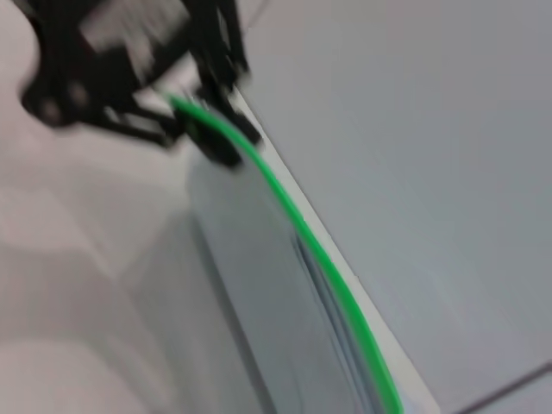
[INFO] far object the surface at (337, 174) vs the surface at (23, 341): The surface at (337, 174)
